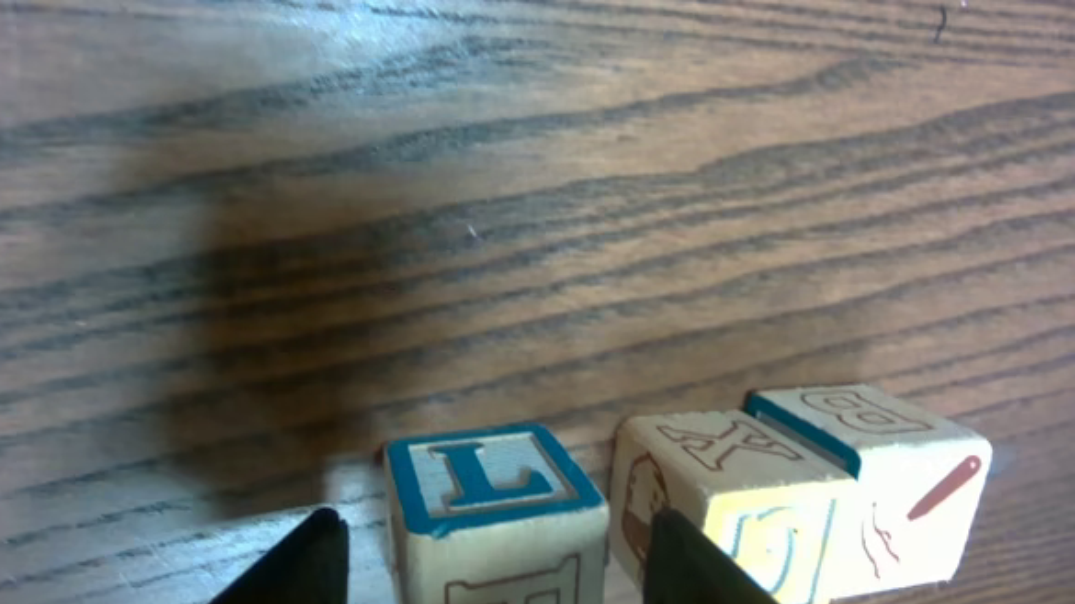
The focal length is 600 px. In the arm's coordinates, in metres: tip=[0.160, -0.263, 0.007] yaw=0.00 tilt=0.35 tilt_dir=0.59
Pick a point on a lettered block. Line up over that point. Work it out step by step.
Lettered block: at (704, 465)
Going straight down, the gripper lands at: (482, 542)
Offset right in the image ≈ 0.038 m
Offset up in the image ≈ 0.010 m
Image right, in the arm's axes = (cos(yaw), sin(yaw)) = (cos(0.00), sin(0.00)) = (1.000, 0.000)
Image up, in the arm's axes = (-sin(yaw), cos(yaw)) = (0.000, 1.000)
Move = offset right × image right + offset up × image up = 0.038 × (1.000, 0.000) + 0.010 × (0.000, 1.000) = (0.038, 0.010) m
Target = tip + move = (0.160, -0.263) + (0.038, 0.010) = (0.198, -0.253) m
Length of the move = √(0.038² + 0.010²) = 0.039 m
Lined up already (within 0.02 m)? 0.039 ≥ 0.02, so no
